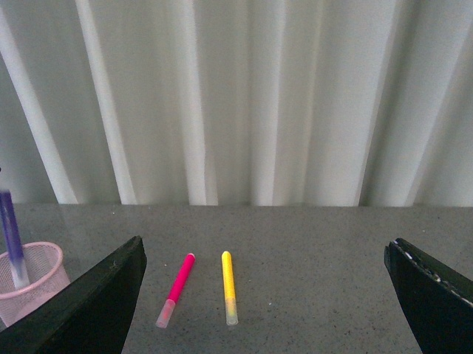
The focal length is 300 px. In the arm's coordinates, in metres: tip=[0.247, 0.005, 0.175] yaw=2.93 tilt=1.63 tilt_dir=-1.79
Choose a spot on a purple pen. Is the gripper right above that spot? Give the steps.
Purple pen: at (9, 220)
Going straight down, the gripper lands: below the picture
Error right in the picture ≈ -0.284 m
Error up in the picture ≈ 0.210 m
Picture right, in the arm's axes = (cos(yaw), sin(yaw)) = (cos(2.93), sin(2.93)) = (-0.978, 0.210)
Picture up, in the arm's axes = (-sin(yaw), cos(yaw)) = (-0.210, -0.978)
Move = error right · picture right + error up · picture up = -0.284 · (-0.978, 0.210) + 0.210 · (-0.210, -0.978) = (0.234, -0.265) m
Target = tip + move = (0.247, 0.005) + (0.234, -0.265) = (0.481, -0.260) m
Distance to move = √(0.234² + (-0.265)²) = 0.354 m
Lined up (within 0.02 m)? 0.354 ≥ 0.02, so no
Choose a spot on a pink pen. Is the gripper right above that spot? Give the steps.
Pink pen: at (173, 296)
Going straight down, the gripper lands: below the picture
Error right in the picture ≈ -0.107 m
Error up in the picture ≈ 0.221 m
Picture right, in the arm's axes = (cos(yaw), sin(yaw)) = (cos(2.93), sin(2.93)) = (-0.978, 0.210)
Picture up, in the arm's axes = (-sin(yaw), cos(yaw)) = (-0.210, -0.978)
Move = error right · picture right + error up · picture up = -0.107 · (-0.978, 0.210) + 0.221 · (-0.210, -0.978) = (0.058, -0.239) m
Target = tip + move = (0.247, 0.005) + (0.058, -0.239) = (0.305, -0.234) m
Distance to move = √(0.058² + (-0.239)²) = 0.246 m
Lined up (within 0.02 m)? 0.246 ≥ 0.02, so no
